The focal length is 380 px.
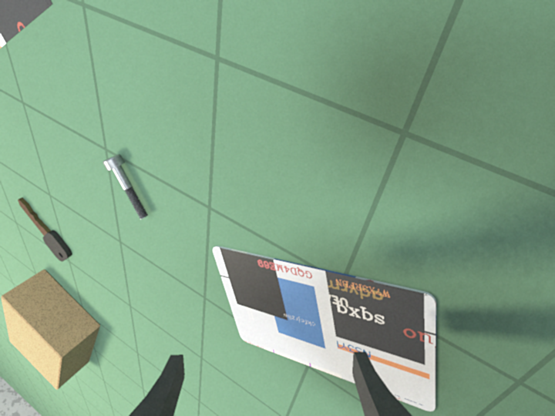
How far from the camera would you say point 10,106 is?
189 mm

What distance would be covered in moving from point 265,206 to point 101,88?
0.078 metres

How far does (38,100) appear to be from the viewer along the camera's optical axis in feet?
0.566

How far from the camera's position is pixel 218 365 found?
0.687ft

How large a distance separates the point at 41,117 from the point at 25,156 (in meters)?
0.042

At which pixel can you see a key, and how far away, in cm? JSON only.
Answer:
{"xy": [49, 234], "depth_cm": 23.7}

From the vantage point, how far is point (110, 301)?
24.9 cm

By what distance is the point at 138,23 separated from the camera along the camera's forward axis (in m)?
0.118

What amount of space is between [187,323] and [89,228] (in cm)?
7.5

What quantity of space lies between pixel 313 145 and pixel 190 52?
0.152 ft

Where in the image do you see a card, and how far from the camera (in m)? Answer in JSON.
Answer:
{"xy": [334, 320], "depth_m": 0.137}

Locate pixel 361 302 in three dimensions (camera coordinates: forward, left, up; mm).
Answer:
(125, -28, -31)

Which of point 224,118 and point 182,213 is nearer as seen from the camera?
point 224,118

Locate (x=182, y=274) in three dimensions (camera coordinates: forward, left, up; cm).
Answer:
(18.1, 4.5, -3.2)

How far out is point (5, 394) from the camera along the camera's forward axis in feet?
2.580

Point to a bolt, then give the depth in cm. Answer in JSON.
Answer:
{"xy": [125, 182], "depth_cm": 15.9}

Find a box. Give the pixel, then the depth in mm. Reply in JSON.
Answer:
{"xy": [49, 327], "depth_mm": 267}

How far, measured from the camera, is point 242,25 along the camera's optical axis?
9.9cm

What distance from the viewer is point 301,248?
129 mm

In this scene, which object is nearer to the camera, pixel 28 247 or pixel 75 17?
pixel 75 17

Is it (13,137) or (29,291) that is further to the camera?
(29,291)
